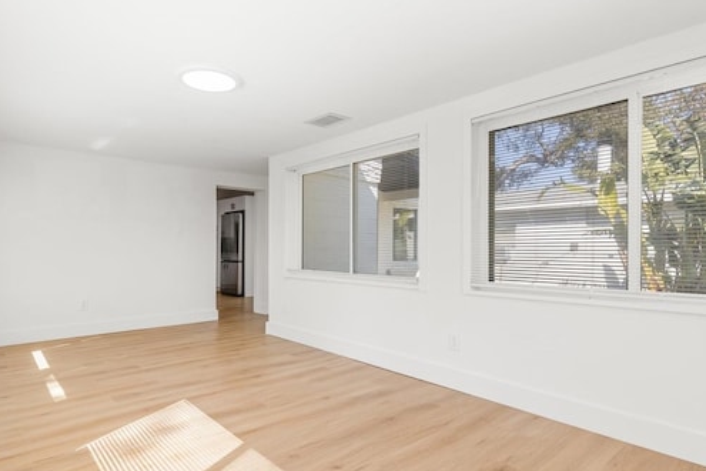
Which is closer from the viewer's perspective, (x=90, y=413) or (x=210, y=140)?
(x=90, y=413)

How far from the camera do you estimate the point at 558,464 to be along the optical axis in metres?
2.26

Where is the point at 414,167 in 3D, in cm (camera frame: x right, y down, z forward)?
(56, -63, 404)

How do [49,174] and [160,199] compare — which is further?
[160,199]

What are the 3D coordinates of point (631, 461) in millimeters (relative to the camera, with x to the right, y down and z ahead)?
(1479, 1211, 2317)

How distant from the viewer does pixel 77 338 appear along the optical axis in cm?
488

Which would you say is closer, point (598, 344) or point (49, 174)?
point (598, 344)

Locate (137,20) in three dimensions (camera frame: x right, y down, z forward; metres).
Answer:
(-1.14, -1.13, 2.20)

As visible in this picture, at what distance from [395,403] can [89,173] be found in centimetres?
472

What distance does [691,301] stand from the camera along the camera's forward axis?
7.99 feet

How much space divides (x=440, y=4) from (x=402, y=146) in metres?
1.94

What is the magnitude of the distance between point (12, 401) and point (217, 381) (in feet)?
4.77

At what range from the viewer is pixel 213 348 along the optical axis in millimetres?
4570

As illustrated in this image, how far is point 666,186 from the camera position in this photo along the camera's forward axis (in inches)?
102

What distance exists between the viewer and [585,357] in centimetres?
276

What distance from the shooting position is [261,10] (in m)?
2.15

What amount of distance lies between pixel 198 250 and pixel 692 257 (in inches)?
224

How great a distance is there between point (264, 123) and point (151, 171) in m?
2.65

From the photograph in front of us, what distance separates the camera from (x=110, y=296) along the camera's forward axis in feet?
17.6

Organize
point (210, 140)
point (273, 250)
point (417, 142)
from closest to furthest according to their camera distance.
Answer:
point (417, 142) → point (210, 140) → point (273, 250)

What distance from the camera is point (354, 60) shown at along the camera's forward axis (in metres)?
2.74

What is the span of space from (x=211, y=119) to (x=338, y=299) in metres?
2.21

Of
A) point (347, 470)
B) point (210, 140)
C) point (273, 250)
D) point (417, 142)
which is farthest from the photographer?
point (273, 250)
